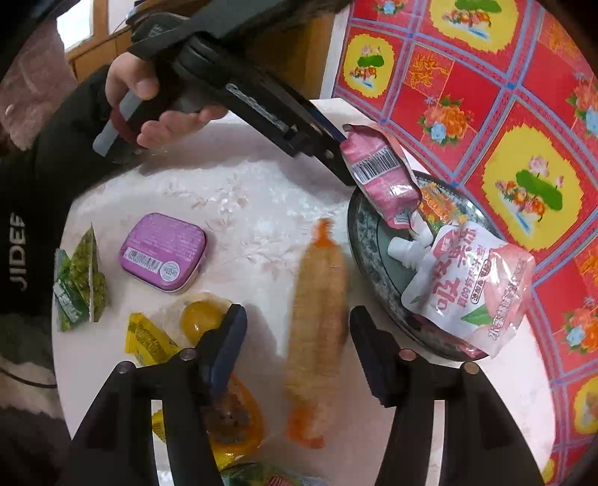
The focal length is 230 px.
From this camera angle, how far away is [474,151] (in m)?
0.183

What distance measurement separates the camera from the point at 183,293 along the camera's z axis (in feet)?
0.421

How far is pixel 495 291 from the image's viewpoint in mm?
98

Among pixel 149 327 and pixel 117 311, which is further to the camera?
pixel 117 311

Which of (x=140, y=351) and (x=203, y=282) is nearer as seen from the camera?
(x=140, y=351)

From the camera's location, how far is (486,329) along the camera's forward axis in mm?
93

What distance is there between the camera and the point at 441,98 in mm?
189

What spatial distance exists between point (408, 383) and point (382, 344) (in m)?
0.024

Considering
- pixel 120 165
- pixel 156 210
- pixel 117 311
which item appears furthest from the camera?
pixel 120 165

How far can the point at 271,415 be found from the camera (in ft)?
0.322

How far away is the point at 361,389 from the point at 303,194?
14.9cm

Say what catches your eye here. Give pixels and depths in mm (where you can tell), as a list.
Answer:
- white table (224,194): 175 mm
- blue-patterned plate (359,232): 151 mm
- purple tin (163,252): 122 mm
- white-pink spout pouch (471,288): 103 mm
- long orange snack packet (318,299)
- orange jelly cup (232,415): 83 mm

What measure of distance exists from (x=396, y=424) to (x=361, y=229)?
0.417 feet

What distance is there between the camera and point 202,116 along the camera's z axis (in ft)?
0.405

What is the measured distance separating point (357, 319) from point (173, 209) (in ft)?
0.511

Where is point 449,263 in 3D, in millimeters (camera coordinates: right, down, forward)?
(86, 7, 112)

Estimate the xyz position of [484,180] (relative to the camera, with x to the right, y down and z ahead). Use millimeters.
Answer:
(204, -77, 184)

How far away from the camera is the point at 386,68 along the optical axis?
0.780 feet
